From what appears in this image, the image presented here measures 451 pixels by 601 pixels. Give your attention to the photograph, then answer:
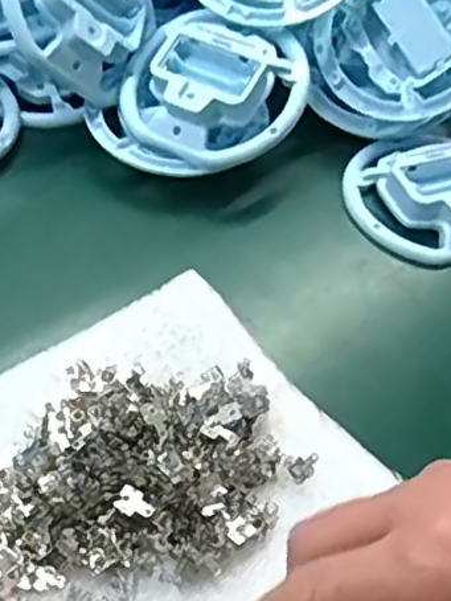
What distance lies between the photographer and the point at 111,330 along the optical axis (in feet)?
1.265

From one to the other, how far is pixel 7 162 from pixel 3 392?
6.81 inches

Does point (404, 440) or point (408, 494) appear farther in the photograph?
point (404, 440)

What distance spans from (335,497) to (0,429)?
15.1 centimetres

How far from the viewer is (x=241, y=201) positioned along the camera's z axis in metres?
0.484

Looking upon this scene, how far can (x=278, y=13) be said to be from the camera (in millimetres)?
484

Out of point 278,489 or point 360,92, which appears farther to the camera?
point 360,92

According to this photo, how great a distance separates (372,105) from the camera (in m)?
0.499

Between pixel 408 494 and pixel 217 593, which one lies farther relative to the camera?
pixel 217 593

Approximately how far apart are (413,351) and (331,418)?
6.9 centimetres

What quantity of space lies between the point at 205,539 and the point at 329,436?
8.4 cm

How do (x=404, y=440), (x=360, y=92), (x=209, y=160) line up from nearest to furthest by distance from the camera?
(x=404, y=440)
(x=209, y=160)
(x=360, y=92)

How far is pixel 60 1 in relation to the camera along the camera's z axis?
0.440 meters

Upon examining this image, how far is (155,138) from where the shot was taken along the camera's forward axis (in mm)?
460

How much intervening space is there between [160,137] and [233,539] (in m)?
0.242

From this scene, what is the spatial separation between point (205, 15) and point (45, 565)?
32.7 centimetres

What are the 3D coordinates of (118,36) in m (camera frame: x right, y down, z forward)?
(-0.062, -0.146, 0.467)

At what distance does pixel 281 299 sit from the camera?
430mm

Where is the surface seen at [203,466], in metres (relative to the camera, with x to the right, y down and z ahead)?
(-0.010, 0.071, 0.325)

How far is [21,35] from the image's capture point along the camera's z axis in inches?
17.17

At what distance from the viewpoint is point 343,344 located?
1.341 feet

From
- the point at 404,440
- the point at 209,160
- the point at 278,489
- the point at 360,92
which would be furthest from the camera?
the point at 360,92

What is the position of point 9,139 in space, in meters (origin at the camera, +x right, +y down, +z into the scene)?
(-0.127, -0.092, 0.468)
